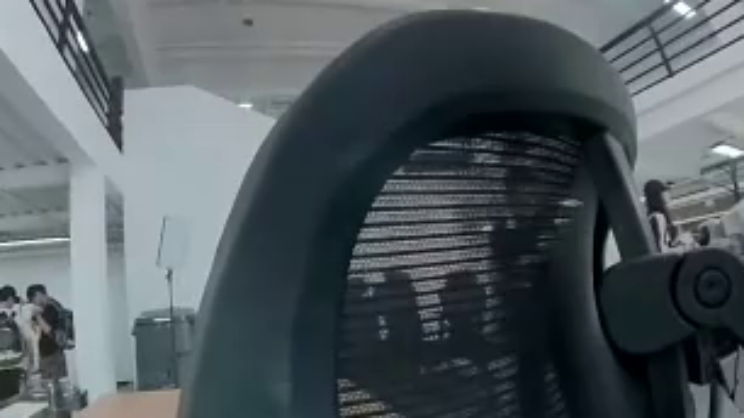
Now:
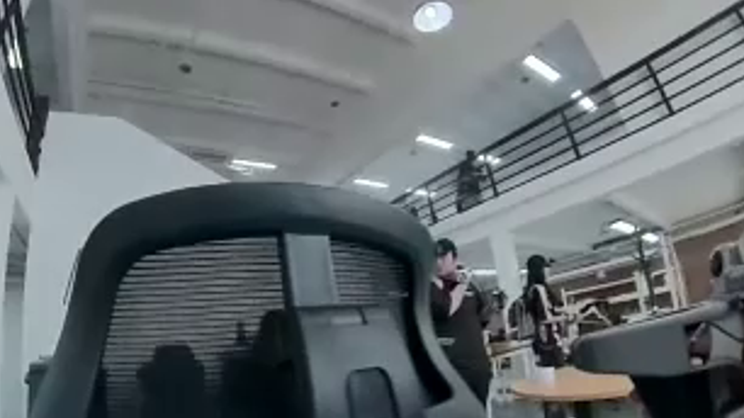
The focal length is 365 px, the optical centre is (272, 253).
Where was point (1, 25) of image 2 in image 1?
[61, 28]
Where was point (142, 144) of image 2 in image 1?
[215, 107]
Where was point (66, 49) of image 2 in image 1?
[130, 26]
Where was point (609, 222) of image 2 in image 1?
[710, 146]
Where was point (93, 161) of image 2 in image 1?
[171, 130]
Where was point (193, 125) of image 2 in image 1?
[268, 74]
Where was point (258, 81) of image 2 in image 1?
[324, 21]
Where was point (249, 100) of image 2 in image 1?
[318, 42]
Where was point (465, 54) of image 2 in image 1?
out of view
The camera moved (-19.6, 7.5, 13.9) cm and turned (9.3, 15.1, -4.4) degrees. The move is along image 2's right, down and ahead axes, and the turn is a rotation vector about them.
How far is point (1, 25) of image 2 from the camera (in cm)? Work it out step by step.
Match in image 1: (61, 28)
Lens distortion: too large to triangulate
Depth ≈ 198.8 cm
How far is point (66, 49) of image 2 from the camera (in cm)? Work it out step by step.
Match in image 1: (130, 26)
Lens distortion: too large to triangulate
Depth ≈ 401.2 cm
